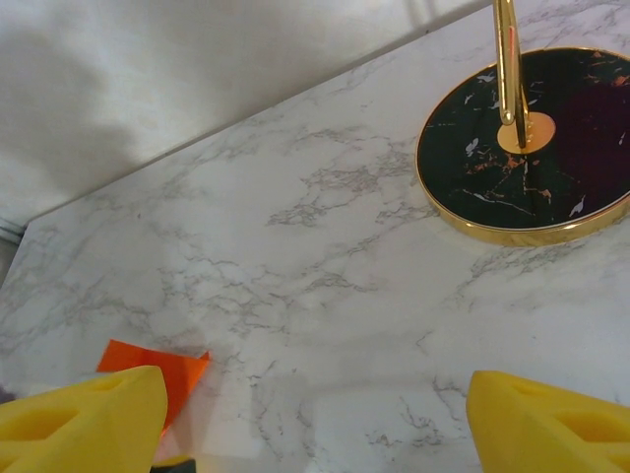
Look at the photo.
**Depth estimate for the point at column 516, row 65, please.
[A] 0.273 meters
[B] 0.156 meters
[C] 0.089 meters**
[B]

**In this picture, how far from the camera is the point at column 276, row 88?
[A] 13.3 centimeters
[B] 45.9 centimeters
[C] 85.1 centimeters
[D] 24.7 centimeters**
[B]

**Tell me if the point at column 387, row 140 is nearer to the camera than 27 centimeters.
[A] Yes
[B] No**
[B]

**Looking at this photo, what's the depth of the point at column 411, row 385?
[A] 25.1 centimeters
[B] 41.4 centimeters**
[A]

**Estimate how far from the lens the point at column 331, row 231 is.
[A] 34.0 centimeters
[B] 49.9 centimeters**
[A]

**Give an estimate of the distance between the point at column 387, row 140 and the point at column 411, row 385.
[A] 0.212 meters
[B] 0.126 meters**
[A]

